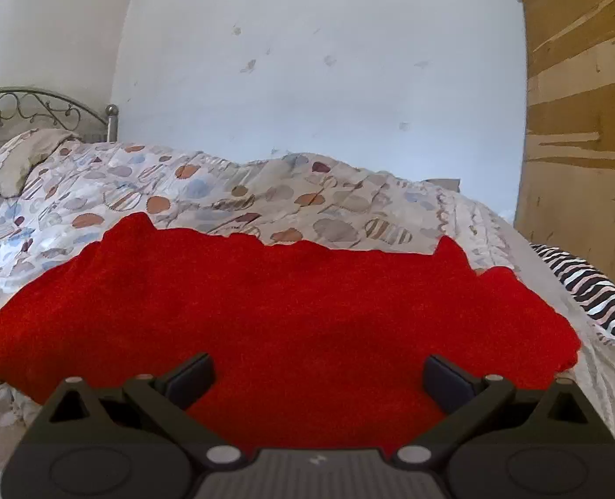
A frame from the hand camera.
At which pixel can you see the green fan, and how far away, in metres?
no green fan in view
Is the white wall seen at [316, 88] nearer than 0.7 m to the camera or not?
no
